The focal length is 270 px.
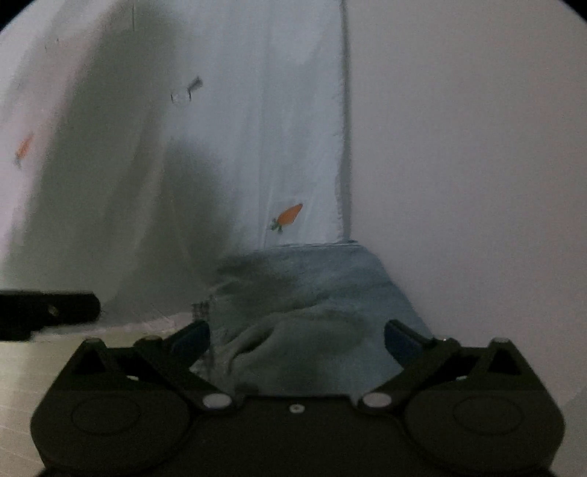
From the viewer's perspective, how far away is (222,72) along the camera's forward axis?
30.9 cm

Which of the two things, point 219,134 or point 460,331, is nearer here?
point 460,331

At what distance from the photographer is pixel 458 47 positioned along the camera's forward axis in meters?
0.173

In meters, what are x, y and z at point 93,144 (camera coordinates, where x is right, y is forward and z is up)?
(-0.294, 0.286, 0.157)

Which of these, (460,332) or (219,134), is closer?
(460,332)

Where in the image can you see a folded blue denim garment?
(312, 286)

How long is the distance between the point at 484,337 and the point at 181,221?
16.97 inches

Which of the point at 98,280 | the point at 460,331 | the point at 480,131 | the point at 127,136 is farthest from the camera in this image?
the point at 98,280

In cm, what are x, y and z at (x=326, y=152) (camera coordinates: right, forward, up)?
(4.4, 42.0, 16.4)

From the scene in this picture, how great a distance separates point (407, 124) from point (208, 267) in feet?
1.231

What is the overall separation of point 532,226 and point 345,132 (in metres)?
0.326

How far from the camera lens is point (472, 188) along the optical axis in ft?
0.715

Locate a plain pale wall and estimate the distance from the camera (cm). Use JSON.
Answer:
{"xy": [459, 165], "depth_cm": 22.9}

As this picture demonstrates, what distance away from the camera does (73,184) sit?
0.968 feet

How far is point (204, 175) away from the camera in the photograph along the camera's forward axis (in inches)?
14.96

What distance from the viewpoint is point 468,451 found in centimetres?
3.5

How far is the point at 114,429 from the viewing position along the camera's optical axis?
38 millimetres

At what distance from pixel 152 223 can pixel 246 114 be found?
0.217 meters

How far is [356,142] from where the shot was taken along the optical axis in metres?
0.406
